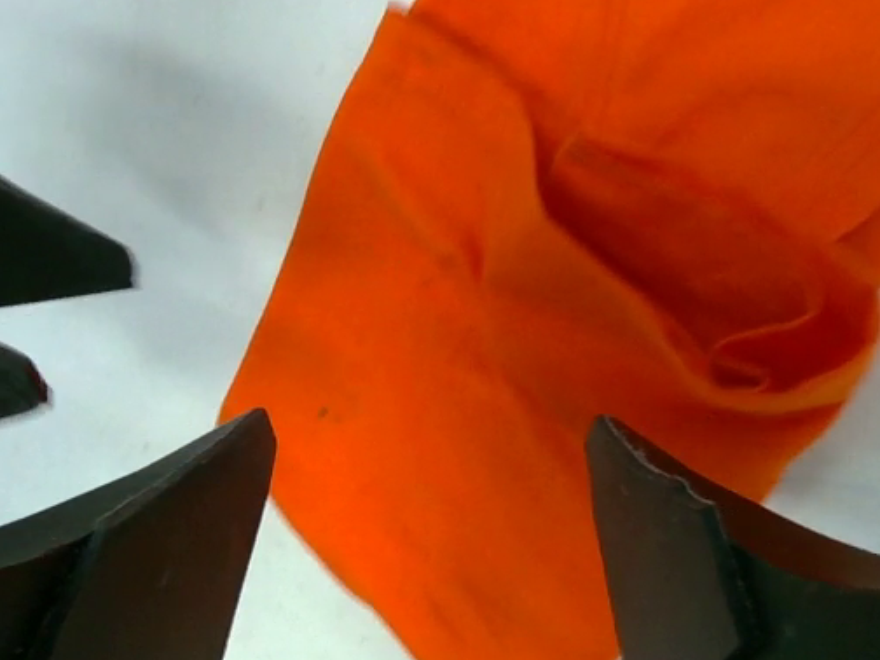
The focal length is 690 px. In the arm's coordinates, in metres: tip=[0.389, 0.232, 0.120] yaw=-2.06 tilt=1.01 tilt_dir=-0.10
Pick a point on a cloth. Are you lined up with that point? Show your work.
Cloth: pixel (629, 173)
Spot straight below the gripper: (569, 410)
Gap right in the image: about 0.022 m
Gap up in the image: about 0.071 m
Image right, in the arm's axes = (cos(yaw), sin(yaw)) = (cos(-2.06), sin(-2.06)) = (-0.470, -0.883)
Image up, in the arm's axes = (-sin(yaw), cos(yaw)) = (0.883, -0.470)
Move = gap right * image right + gap up * image up = 0.022 * (-0.470, -0.883) + 0.071 * (0.883, -0.470) = (0.052, -0.053) m
Goal = tip + move = (0.389, 0.232) + (0.052, -0.053) = (0.441, 0.179) m
Length of the move = sqrt(0.052^2 + (-0.053)^2) = 0.074 m
Lined up (within 0.02 m)? 0.074 >= 0.02, so no
